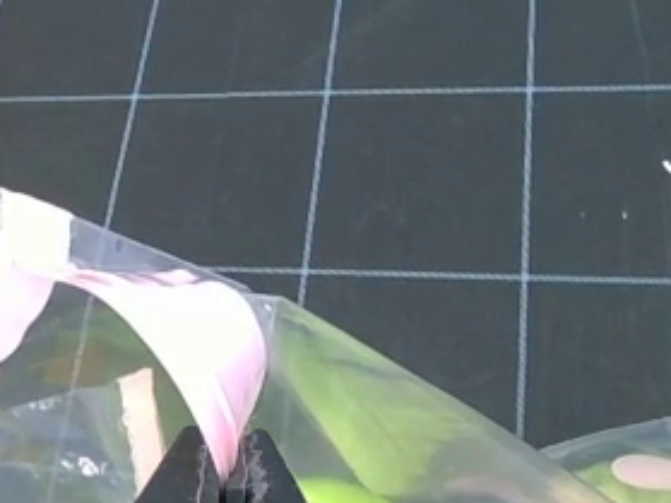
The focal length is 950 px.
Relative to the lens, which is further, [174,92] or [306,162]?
[174,92]

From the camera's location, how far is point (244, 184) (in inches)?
19.51

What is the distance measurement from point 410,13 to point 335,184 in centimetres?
11.4

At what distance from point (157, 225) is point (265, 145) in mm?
71

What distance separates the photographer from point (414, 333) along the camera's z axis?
1.456 ft

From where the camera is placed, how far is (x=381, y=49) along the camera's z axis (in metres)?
0.527

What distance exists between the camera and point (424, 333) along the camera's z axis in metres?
0.443

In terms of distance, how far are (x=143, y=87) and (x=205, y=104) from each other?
4.1 centimetres

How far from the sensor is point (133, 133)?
52.0 cm

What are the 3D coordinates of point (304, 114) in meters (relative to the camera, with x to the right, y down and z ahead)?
(-0.018, -0.072, 0.512)

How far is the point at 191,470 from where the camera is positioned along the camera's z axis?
0.394ft

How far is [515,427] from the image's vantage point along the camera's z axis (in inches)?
16.38

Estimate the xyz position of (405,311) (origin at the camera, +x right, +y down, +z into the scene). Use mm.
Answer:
(32, 29, 450)

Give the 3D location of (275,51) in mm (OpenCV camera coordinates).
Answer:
(-35, -110, 535)

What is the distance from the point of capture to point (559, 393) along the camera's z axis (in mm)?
422

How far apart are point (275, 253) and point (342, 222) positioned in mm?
37

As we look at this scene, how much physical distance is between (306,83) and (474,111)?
92 mm

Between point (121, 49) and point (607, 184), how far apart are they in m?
0.280

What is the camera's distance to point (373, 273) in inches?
18.16
